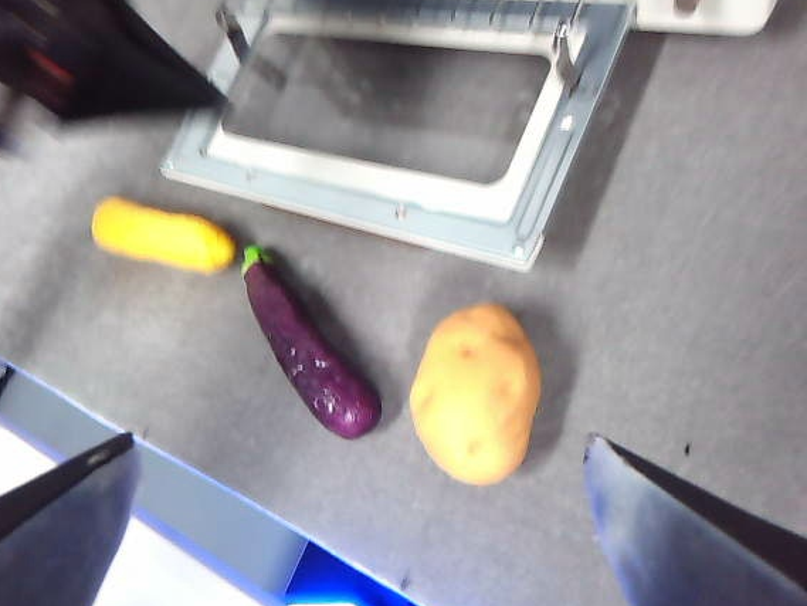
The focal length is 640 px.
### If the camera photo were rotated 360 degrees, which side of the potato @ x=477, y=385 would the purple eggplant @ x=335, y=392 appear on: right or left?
left

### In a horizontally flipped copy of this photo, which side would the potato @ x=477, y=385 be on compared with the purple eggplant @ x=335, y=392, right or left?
left

